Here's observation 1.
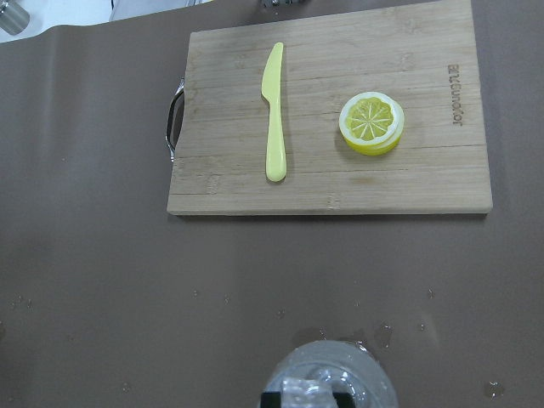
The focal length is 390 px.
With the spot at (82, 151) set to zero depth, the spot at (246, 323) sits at -4.5 in.
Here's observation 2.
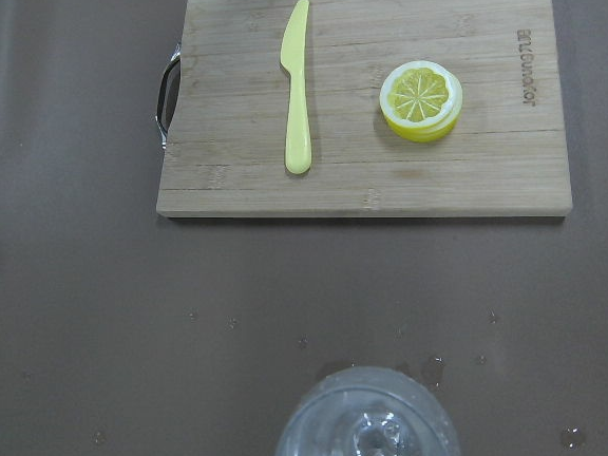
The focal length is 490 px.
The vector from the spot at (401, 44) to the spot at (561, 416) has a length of 12.3 in.
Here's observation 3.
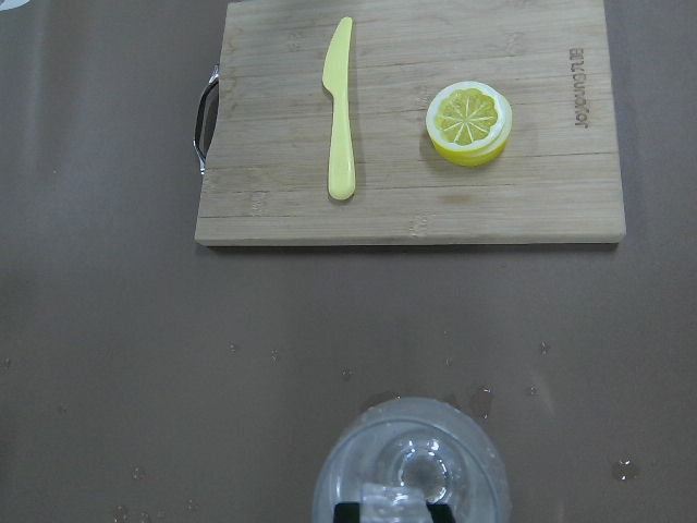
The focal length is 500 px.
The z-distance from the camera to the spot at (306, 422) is 14.8 in.
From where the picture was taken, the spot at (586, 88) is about 15.1 in away.
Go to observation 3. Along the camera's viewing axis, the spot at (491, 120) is 14.6 in out.
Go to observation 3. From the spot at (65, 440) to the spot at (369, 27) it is 17.1 in.
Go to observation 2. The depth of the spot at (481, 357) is 13.9 in.
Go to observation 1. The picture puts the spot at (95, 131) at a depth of 20.4 in.
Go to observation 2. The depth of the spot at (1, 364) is 17.0 in.
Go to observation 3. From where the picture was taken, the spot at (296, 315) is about 15.8 in away.
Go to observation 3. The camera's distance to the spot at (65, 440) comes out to 16.3 in.
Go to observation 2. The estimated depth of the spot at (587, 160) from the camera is 14.8 in.
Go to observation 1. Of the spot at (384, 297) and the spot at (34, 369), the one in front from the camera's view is the spot at (384, 297).
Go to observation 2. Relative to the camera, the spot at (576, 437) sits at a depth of 12.9 in.
